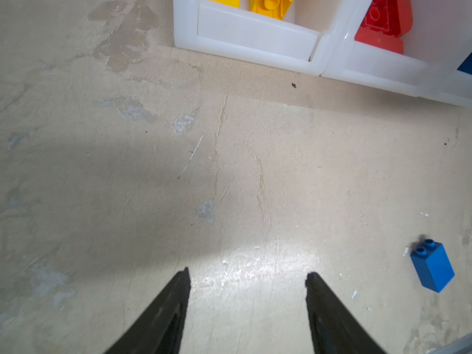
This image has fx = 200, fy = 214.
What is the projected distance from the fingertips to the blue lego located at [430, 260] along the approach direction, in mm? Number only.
84
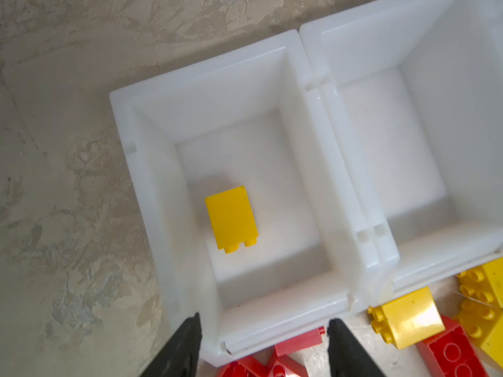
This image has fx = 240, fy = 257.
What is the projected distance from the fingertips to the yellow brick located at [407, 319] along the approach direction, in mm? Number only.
56
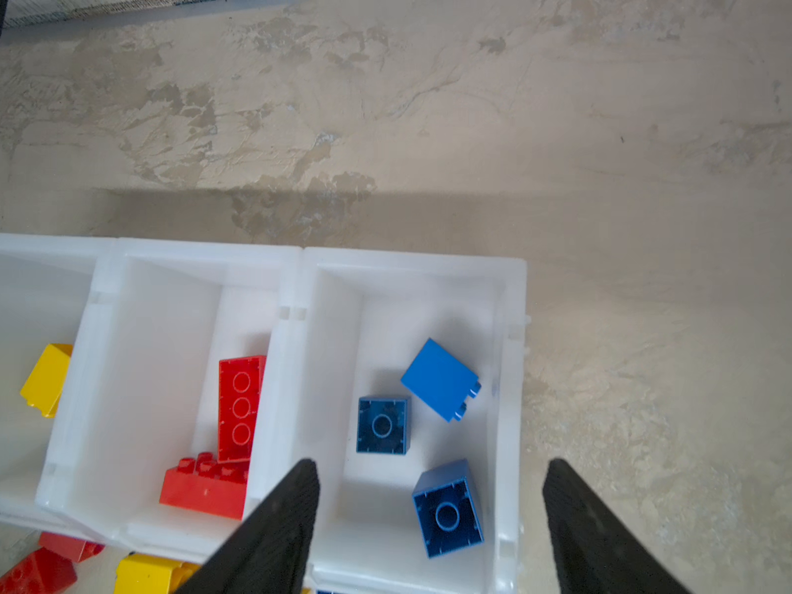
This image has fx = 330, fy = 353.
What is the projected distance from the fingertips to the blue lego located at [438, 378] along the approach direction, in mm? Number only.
101
